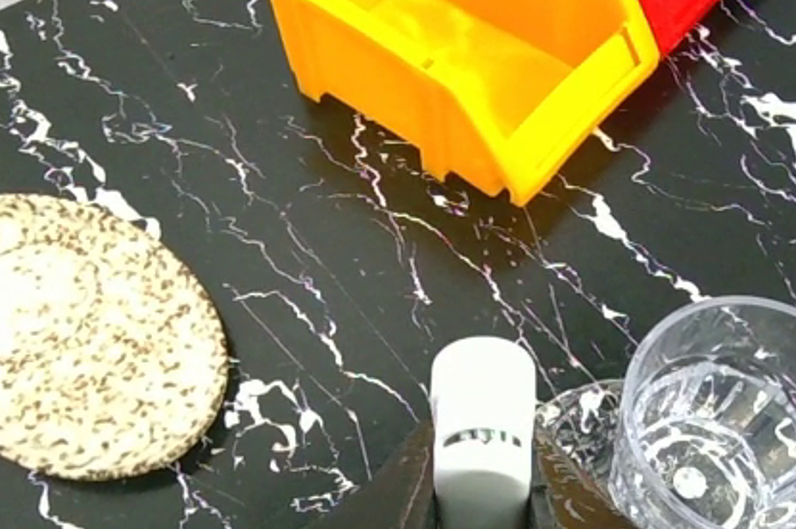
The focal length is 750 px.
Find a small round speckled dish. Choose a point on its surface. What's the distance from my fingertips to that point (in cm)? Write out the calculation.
Where the fingertips would meet: at (482, 443), depth ≈ 14.9 cm
Small round speckled dish: at (56, 336), depth ≈ 34.3 cm
Ahead = object depth − fingertip depth = 34.3 − 14.9 = 19.4 cm
Right of the fingertips ≈ -19.9 cm
Down from the fingertips ≈ -2.4 cm
Distance = √(ahead² + right² + down²) = √(19.4² + (-19.9)² + (-2.4)²) = 27.9 cm
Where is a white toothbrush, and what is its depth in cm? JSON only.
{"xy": [484, 453], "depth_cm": 9.8}
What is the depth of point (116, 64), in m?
0.428
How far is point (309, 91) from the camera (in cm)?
40.7
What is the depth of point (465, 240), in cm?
37.2
